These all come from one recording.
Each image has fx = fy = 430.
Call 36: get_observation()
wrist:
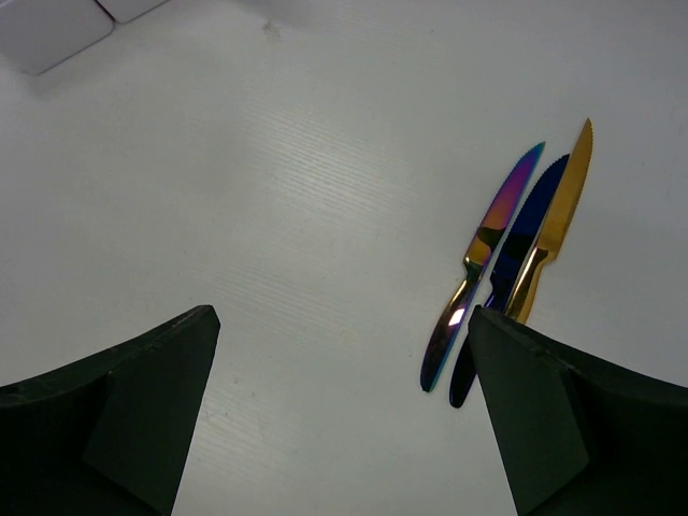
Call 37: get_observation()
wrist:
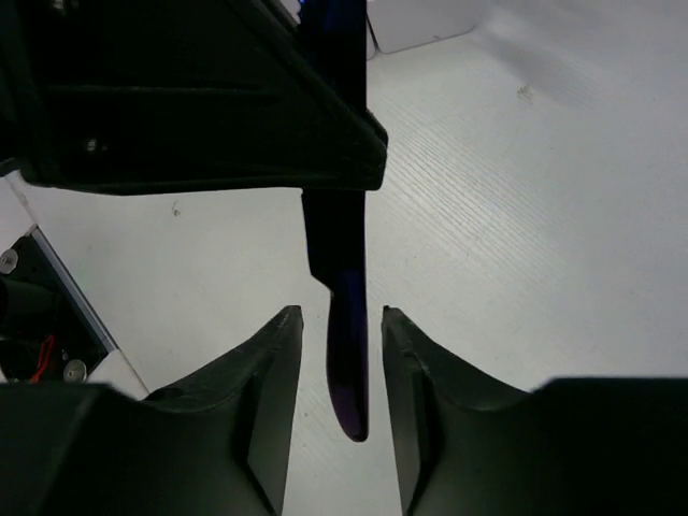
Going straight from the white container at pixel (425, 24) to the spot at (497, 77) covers 8.0 centimeters.
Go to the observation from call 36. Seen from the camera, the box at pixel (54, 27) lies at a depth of 35.3 centimeters.
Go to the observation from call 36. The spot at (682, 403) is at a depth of 6.2 centimeters.
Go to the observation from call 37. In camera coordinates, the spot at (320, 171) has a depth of 11.2 centimeters.
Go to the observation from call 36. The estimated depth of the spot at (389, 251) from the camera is 33.6 centimeters.
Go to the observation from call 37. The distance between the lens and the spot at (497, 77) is 37.3 centimeters.
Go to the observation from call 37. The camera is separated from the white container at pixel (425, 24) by 37.5 centimeters.
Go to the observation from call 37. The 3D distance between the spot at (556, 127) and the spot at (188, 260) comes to 35.8 centimeters.
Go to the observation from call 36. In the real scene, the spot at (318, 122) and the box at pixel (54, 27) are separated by 23.7 centimeters, point to point.
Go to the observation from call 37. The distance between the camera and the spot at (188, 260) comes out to 42.5 centimeters.
